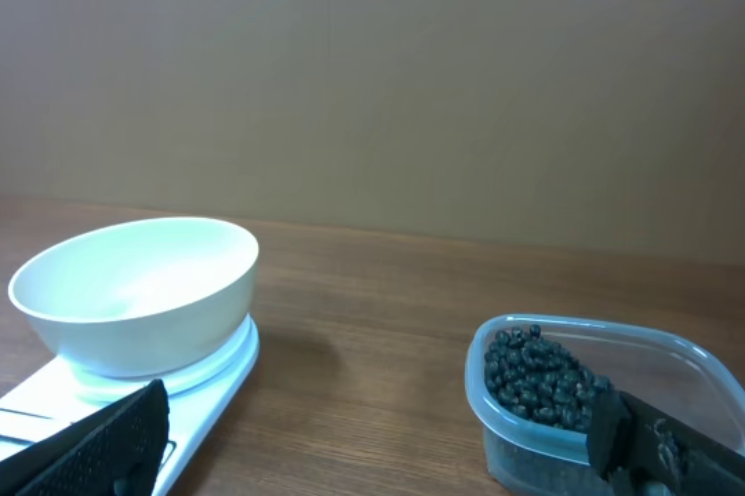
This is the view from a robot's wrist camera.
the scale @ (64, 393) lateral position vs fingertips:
23.1 cm left
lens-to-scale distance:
31.6 cm
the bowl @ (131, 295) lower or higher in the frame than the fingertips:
higher
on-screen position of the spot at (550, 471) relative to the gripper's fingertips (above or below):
below
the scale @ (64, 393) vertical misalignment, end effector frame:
15.5 cm down
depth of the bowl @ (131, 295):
39.1 cm
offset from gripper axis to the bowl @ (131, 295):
22.5 cm left, then 13.0 cm down
